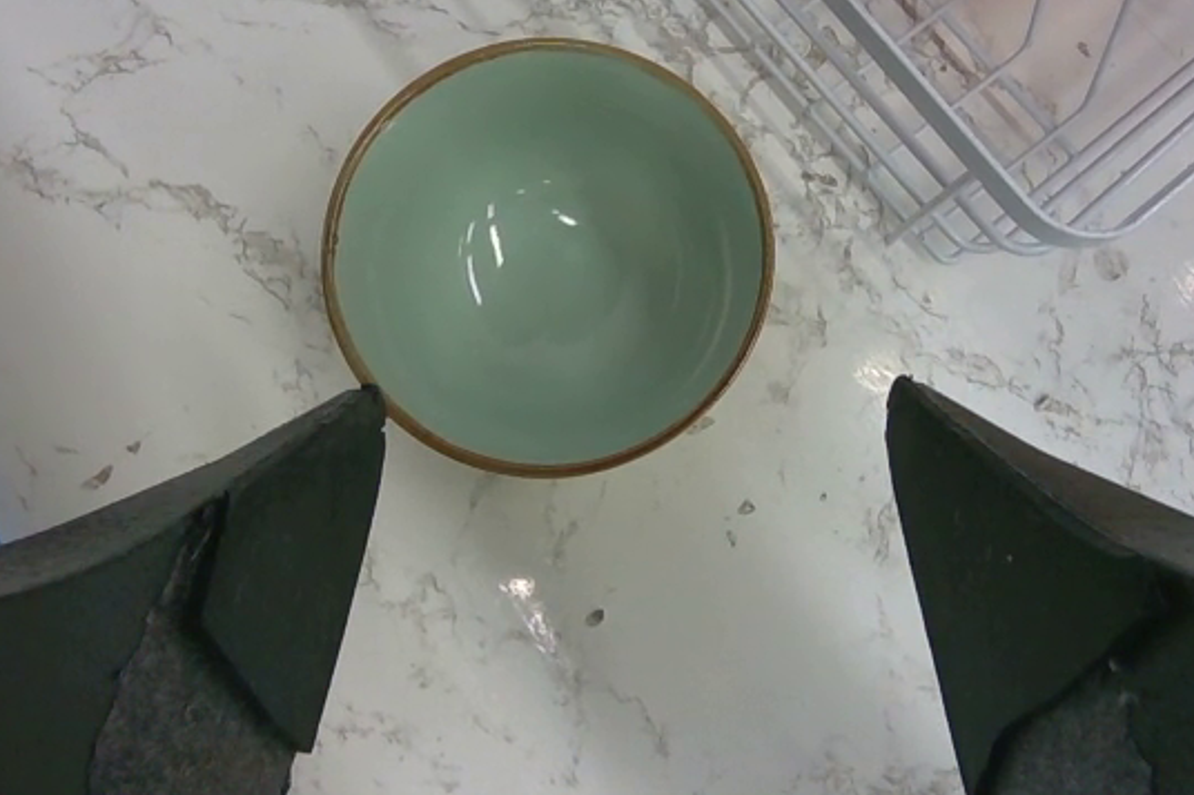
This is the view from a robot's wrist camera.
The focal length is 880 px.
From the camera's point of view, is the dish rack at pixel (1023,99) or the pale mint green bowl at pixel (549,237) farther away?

the dish rack

